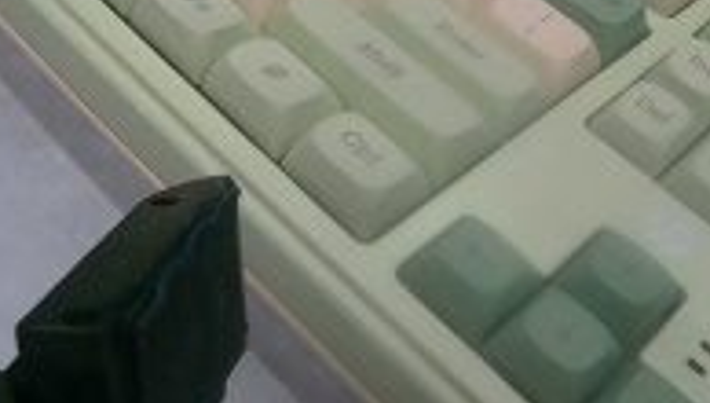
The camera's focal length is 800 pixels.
farther-by the surface at 433,20 vs the surface at 305,239 (cm): 3
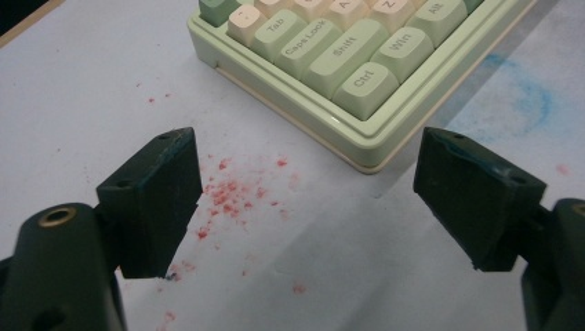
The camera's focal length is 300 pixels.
farther-by the surface at 333,184 vs the surface at 425,141 (cm): 4
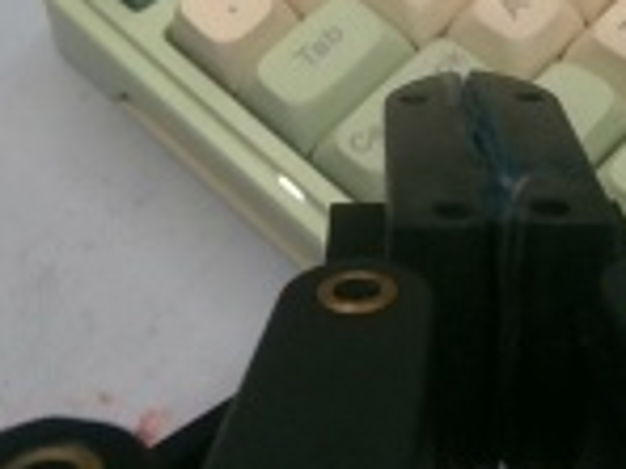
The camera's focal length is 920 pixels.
farther-by the surface at 167,276 vs the surface at 615,361 (cm): 11
